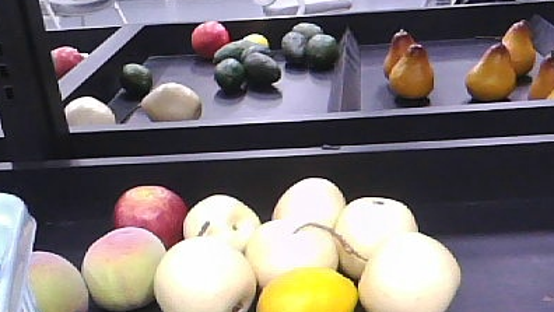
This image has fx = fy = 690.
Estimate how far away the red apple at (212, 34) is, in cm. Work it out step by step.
Real size ≈ 7.7 cm
Edges: (195, 50), (222, 26)
Apparent size = √((222 − 195)² + (50 − 26)²) = 36 px
Depth = focal length × real size ÷ apparent size = 690 × 7.7 ÷ 36 = 147.6 cm
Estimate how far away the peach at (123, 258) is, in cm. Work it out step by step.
Real size ≈ 7.9 cm
Edges: (110, 309), (132, 226)
Apparent size = √((132 − 110)² + (309 − 226)²) = 86 px
Depth = focal length × real size ÷ apparent size = 690 × 7.9 ÷ 86 = 63.4 cm
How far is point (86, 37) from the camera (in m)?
1.56
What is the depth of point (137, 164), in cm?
79.6
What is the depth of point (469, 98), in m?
1.15
